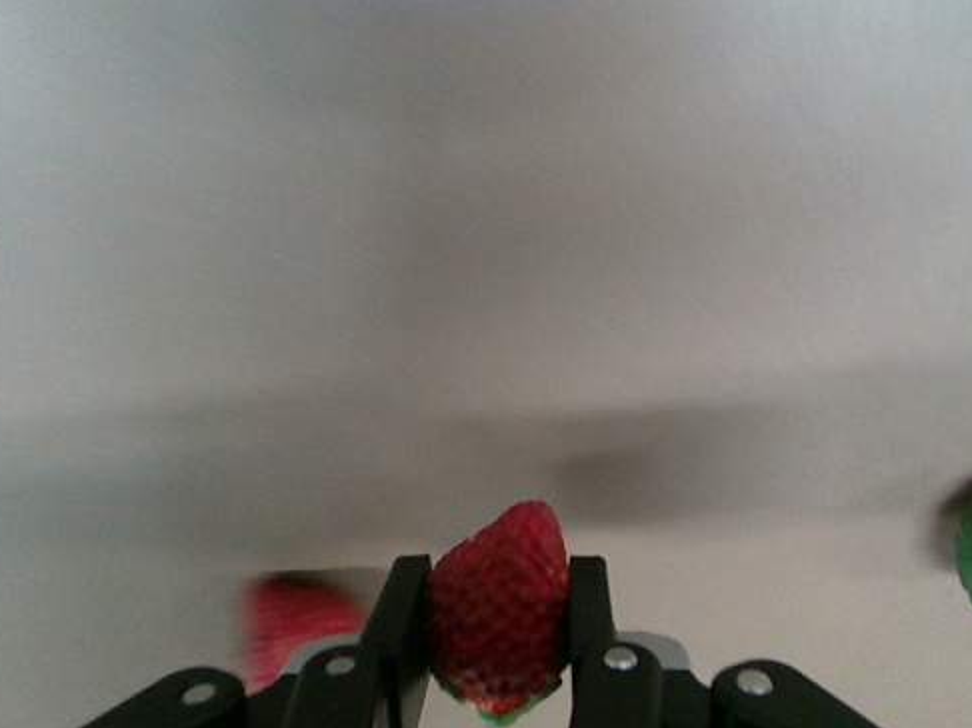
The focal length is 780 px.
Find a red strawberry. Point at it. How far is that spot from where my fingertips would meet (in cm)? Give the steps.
Where the fingertips would meet: at (500, 598), depth ~ 16.4 cm
Red strawberry: at (499, 589), depth ~ 14.3 cm
Ahead = object depth - fingertip depth = 14.3 - 16.4 = -2.1 cm
Right of the fingertips ~ 0.1 cm
Down from the fingertips ~ -0.9 cm
Distance = sqrt(ahead**2 + right**2 + down**2) = sqrt((-2.1)**2 + 0.1**2 + (-0.9)**2) = 2.3 cm
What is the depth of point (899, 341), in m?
0.173
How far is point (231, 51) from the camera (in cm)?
15.7
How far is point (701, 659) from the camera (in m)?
0.218
